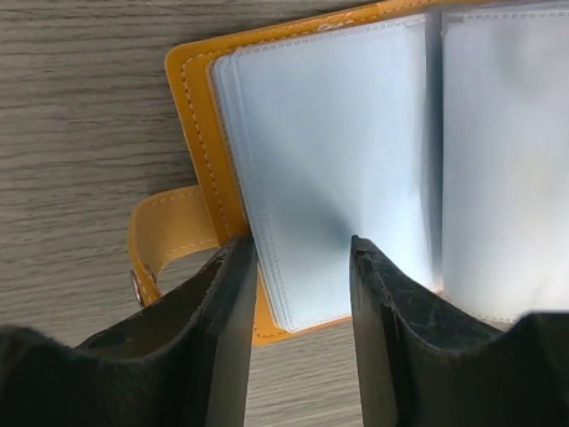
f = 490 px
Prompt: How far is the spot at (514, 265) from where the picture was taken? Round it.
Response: 0.14 m

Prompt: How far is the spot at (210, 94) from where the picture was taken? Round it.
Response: 0.13 m

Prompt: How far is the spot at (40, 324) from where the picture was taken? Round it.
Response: 0.15 m

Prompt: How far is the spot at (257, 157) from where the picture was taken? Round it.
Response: 0.14 m

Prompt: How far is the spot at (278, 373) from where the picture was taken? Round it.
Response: 0.18 m

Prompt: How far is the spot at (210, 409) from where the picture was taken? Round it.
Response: 0.08 m

